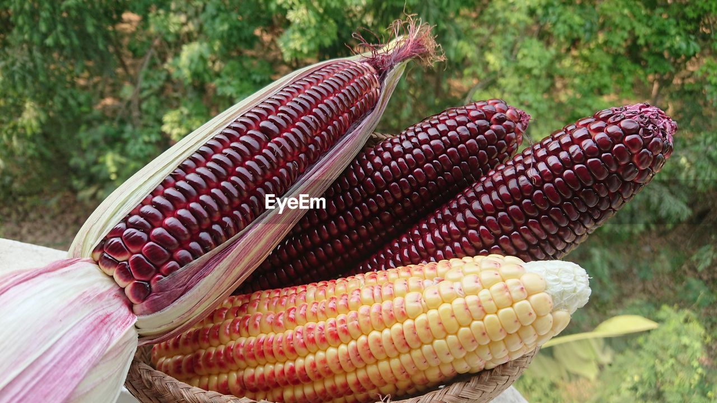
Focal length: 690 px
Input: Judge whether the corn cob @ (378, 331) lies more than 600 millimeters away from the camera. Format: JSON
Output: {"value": false}
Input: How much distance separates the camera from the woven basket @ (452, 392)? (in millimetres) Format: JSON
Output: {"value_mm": 285}
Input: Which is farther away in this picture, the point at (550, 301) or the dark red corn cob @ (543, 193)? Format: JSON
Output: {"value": "dark red corn cob @ (543, 193)"}
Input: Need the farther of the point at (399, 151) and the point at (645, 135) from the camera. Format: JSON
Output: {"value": "point at (399, 151)"}
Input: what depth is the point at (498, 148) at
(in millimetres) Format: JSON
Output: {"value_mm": 362}
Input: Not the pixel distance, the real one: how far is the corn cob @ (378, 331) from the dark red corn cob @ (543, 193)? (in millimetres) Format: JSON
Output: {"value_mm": 103}
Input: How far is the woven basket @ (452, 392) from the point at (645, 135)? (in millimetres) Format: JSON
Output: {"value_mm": 141}
